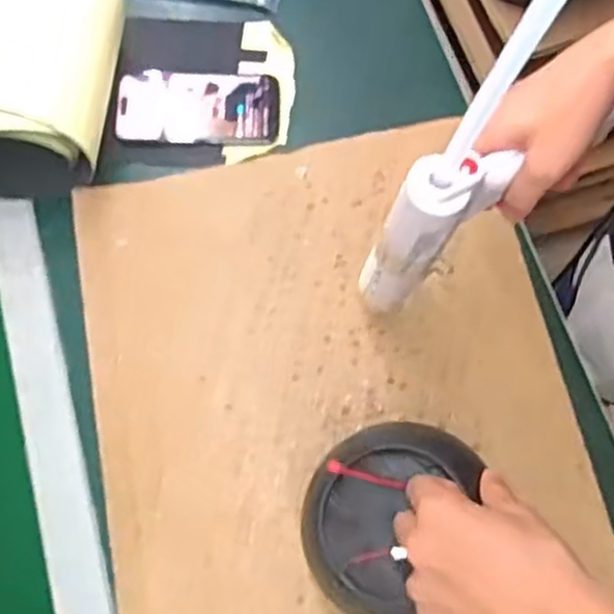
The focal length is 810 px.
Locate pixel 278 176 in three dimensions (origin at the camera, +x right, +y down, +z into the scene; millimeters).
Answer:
(-25, -113, 701)

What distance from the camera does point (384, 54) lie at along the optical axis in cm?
73.4

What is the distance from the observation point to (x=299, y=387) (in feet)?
2.102

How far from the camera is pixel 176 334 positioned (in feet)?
2.148

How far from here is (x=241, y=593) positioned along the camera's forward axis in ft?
1.940

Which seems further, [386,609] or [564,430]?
[564,430]

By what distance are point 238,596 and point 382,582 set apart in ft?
0.460

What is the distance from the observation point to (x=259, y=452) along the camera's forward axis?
621 millimetres

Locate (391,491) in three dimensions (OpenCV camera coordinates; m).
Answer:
(0.053, 0.116, 0.511)

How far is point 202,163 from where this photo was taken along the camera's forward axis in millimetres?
706

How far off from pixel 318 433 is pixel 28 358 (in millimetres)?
242

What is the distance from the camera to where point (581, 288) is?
67.0 cm

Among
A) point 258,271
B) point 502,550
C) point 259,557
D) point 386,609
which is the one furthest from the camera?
point 258,271

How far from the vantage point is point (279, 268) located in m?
0.677

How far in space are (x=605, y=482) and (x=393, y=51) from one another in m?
0.413

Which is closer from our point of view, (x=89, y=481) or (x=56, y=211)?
(x=89, y=481)

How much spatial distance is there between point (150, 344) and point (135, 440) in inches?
3.06

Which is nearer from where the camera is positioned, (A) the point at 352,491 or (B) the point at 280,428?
(A) the point at 352,491

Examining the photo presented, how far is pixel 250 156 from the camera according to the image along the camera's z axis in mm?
707

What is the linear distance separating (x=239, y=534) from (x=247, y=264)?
8.56 inches

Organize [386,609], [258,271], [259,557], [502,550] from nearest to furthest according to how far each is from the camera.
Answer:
1. [502,550]
2. [386,609]
3. [259,557]
4. [258,271]

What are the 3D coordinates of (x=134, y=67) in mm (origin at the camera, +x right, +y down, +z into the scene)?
(-161, -223, 747)

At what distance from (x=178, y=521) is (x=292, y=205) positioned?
0.274 metres
